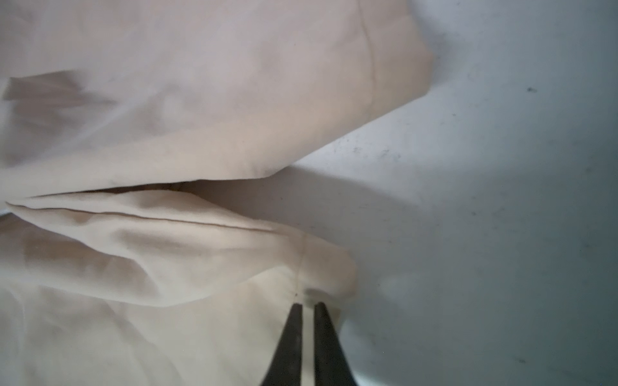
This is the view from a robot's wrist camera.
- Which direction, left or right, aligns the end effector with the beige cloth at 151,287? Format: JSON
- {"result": "left"}
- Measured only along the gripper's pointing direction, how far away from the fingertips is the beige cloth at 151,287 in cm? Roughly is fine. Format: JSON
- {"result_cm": 2}
